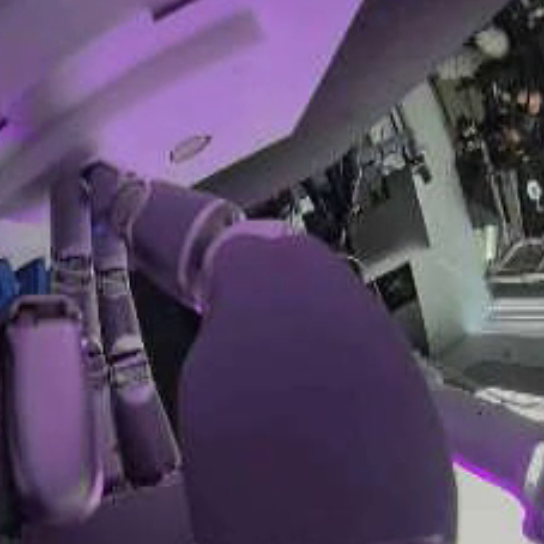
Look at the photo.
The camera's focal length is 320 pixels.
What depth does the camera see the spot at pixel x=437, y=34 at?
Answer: Approximately 19.5 cm
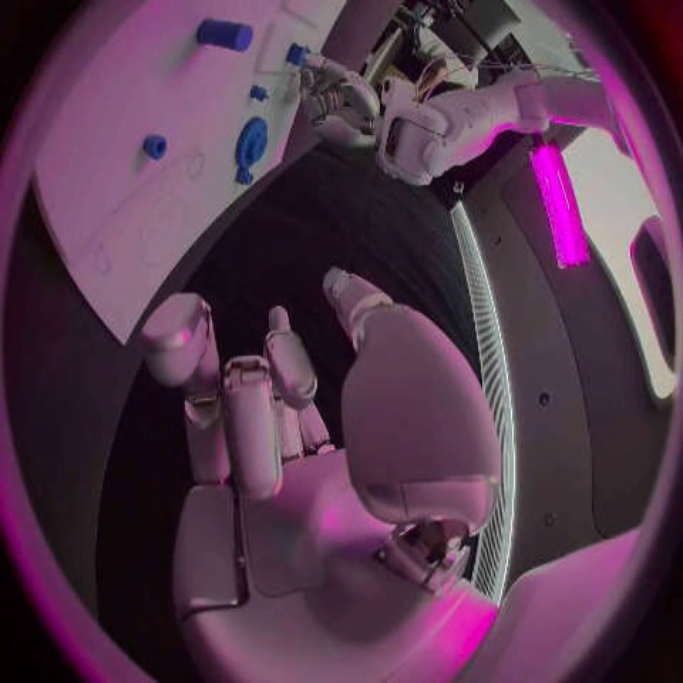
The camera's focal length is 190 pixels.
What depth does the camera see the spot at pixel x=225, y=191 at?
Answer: Approximately 21.1 cm
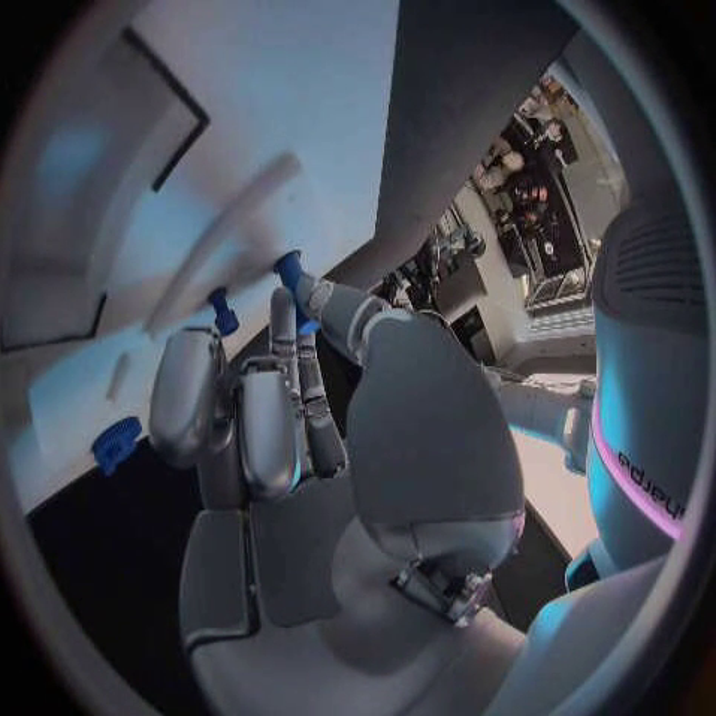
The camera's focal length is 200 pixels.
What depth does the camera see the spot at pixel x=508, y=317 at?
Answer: Approximately 252.8 cm
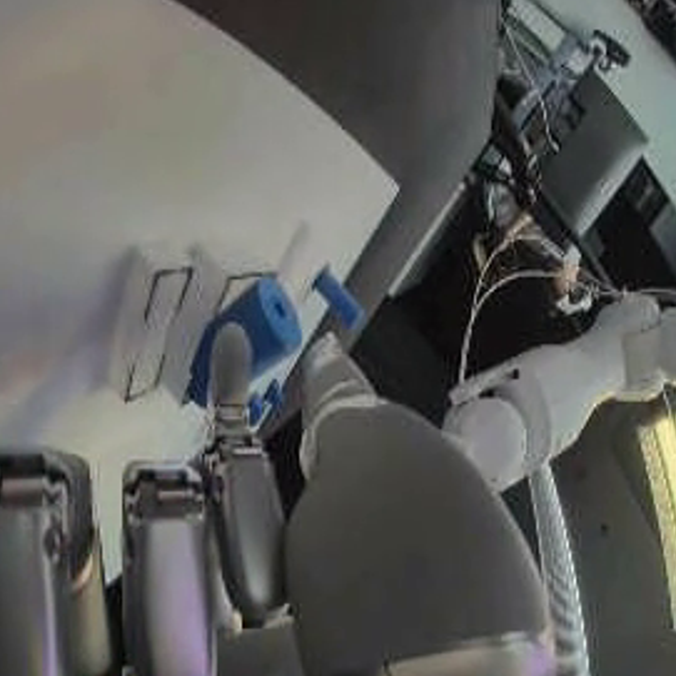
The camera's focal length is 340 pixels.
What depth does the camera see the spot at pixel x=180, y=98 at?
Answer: Approximately 8.6 cm
